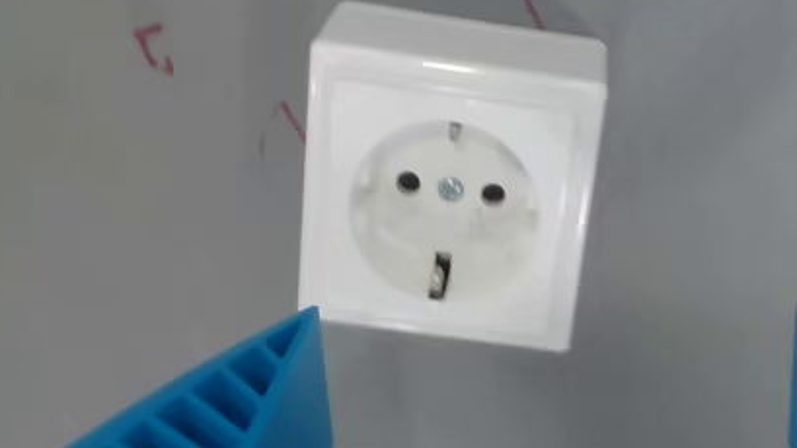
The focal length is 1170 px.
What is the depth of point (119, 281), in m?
0.305
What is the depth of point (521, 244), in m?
0.254
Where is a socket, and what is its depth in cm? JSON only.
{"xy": [455, 127], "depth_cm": 24.1}
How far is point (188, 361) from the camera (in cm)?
31.5
